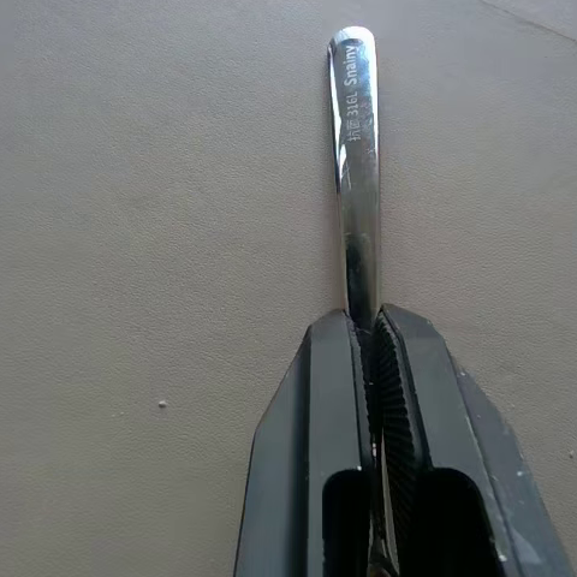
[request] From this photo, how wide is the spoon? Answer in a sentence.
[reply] From the image, the width of the spoon is estimated at 1.0 centimeters.
